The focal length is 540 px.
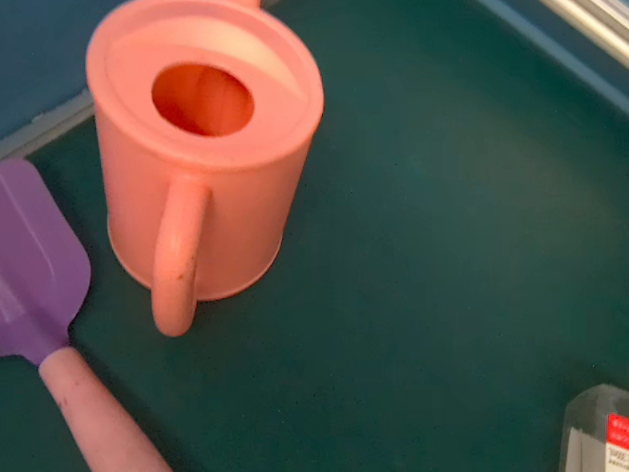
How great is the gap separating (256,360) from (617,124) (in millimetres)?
410

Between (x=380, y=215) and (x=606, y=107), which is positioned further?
(x=606, y=107)

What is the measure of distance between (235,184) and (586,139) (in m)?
0.372

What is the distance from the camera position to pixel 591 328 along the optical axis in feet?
1.194

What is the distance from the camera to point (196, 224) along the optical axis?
0.739 feet

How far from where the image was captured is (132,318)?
305mm

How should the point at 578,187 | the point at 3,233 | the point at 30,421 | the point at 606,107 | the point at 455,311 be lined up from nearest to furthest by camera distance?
1. the point at 30,421
2. the point at 3,233
3. the point at 455,311
4. the point at 578,187
5. the point at 606,107

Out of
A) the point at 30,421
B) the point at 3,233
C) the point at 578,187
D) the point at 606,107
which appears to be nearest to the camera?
the point at 30,421

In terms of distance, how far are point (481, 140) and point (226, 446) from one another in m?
0.287

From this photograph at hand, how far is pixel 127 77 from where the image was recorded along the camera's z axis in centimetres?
23.0

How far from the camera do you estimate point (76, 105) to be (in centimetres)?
37.8

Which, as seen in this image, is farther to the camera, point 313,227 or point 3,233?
point 313,227

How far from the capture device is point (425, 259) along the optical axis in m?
0.361

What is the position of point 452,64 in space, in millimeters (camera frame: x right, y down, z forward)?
(125, -142, 466)

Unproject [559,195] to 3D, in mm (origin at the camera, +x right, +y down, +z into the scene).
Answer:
(206, -31, 421)

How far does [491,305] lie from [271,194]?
7.16 inches

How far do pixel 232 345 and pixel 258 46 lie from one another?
14.7cm

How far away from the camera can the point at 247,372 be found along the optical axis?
0.303m

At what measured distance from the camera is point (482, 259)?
0.371m

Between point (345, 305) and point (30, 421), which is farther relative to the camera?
point (345, 305)

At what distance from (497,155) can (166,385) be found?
29.0 centimetres

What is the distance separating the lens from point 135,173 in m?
0.239

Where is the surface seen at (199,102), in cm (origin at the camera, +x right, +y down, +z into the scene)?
(-5.1, -5.7, 26.6)
